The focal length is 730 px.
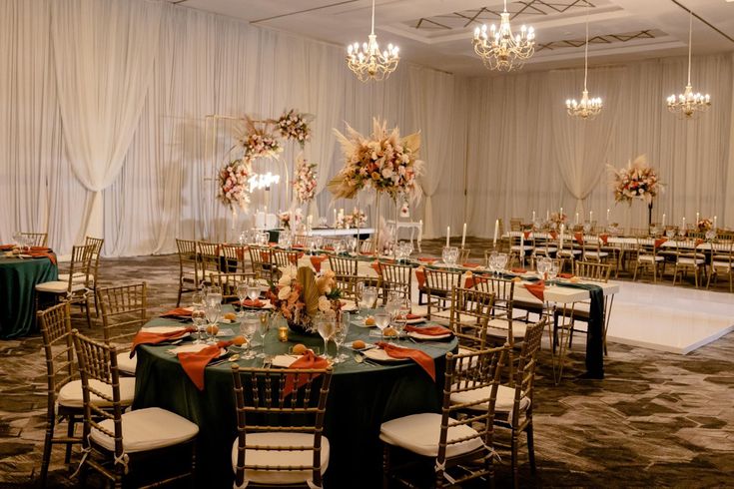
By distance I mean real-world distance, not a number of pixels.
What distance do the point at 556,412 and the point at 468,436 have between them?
2200 millimetres

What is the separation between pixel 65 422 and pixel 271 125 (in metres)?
11.1

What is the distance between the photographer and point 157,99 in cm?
1323

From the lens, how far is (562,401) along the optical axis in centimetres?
550

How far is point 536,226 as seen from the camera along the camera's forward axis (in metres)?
13.8

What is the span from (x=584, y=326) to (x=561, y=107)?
39.5 ft

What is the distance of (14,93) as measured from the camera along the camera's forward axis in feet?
36.8

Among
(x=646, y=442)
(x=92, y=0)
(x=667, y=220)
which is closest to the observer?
(x=646, y=442)

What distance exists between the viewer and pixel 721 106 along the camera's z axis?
16.2 meters

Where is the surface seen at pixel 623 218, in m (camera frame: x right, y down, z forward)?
(6.28, -0.65, 17.77)

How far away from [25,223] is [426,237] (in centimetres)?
1083

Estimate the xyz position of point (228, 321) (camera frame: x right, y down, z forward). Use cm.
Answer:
(-80, 45, 419)

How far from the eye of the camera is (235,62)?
1444 centimetres

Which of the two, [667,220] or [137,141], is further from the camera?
[667,220]

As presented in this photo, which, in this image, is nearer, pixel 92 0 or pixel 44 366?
pixel 44 366

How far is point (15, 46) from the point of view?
1111 cm

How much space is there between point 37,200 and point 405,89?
9945 millimetres

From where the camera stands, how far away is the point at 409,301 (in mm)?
4953

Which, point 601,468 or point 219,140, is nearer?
point 601,468

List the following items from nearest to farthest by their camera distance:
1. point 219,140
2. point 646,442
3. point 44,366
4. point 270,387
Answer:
1. point 270,387
2. point 646,442
3. point 44,366
4. point 219,140

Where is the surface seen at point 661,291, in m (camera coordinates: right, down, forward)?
(4.35, 0.70, 10.71)

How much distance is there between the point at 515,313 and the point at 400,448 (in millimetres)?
5654

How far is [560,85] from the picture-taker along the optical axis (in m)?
19.0
